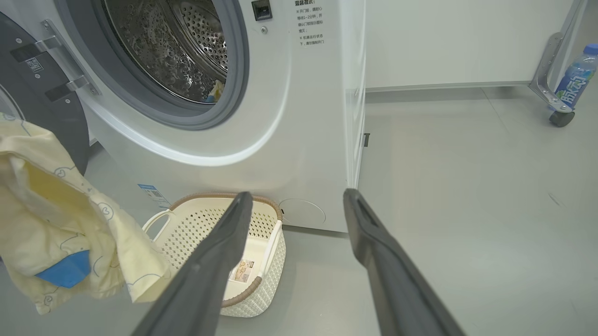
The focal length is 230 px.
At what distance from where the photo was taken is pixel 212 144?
18.50 inches

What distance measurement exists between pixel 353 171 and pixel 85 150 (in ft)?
1.81

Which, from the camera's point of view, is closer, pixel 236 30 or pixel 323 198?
pixel 236 30

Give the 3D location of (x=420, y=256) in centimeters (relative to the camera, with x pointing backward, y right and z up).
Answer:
(-48.7, 26.0, -19.5)

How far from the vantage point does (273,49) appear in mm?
301

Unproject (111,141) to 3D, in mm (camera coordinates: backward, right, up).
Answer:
(-522, -434, 57)

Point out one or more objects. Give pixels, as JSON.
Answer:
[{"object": "castor", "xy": [560, 118]}]

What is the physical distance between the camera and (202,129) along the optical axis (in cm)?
45.1

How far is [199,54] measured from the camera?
2.078 feet

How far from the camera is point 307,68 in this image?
290mm

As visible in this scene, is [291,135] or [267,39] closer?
[267,39]

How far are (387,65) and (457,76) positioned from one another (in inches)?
10.29

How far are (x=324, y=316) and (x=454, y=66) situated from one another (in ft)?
3.00

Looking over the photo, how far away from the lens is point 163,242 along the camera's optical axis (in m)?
0.51

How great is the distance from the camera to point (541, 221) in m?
0.49

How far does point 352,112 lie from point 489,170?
0.51m

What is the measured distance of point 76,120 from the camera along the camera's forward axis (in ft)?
1.40

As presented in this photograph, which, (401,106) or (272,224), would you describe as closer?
(272,224)
